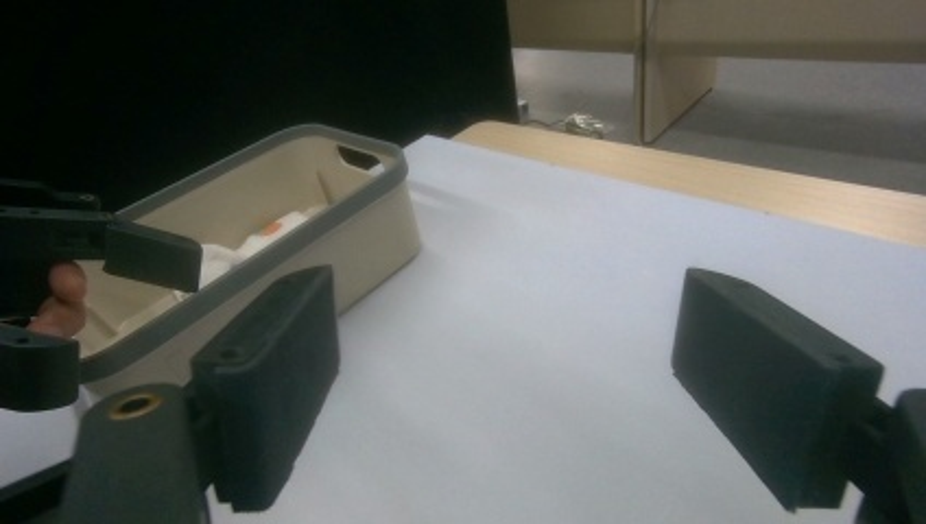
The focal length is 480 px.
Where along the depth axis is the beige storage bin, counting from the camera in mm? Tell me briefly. The camera is separated from the beige storage bin by 482 millimeters.
